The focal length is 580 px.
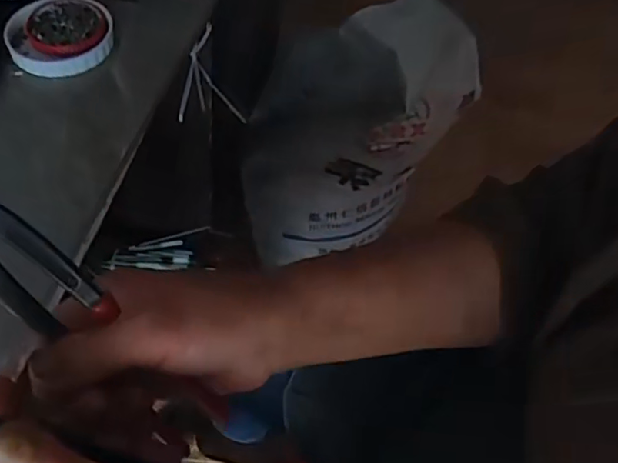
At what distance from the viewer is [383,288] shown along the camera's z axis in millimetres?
301

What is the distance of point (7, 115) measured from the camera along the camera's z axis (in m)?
0.427

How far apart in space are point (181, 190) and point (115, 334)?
90.8 centimetres

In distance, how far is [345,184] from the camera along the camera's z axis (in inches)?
41.03

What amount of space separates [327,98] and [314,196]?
0.179 meters

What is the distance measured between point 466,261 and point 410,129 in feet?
2.079

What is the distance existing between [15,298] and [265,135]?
35.26 inches

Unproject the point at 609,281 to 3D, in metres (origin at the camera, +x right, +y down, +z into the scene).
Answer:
(0.112, 0.019, 0.246)

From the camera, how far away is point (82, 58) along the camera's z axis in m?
0.455

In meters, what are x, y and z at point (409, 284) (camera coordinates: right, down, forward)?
(0.048, 0.027, 0.308)

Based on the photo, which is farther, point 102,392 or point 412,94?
point 412,94

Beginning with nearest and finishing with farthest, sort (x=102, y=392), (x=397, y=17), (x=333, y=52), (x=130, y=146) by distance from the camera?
1. (x=102, y=392)
2. (x=130, y=146)
3. (x=397, y=17)
4. (x=333, y=52)

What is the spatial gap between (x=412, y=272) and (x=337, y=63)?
81.6 centimetres

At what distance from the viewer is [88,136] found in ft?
1.375

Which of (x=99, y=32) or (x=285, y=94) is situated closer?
(x=99, y=32)

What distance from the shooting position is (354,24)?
32.67 inches

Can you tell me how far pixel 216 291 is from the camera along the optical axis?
0.257 metres

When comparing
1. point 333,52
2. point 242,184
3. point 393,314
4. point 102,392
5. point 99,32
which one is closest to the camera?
point 102,392

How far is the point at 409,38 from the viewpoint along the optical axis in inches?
34.20

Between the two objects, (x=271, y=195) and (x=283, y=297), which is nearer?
(x=283, y=297)

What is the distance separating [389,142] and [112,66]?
52.3 centimetres

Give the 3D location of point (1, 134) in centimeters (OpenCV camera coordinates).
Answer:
(-23.6, -7.6, 41.6)

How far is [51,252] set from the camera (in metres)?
0.233
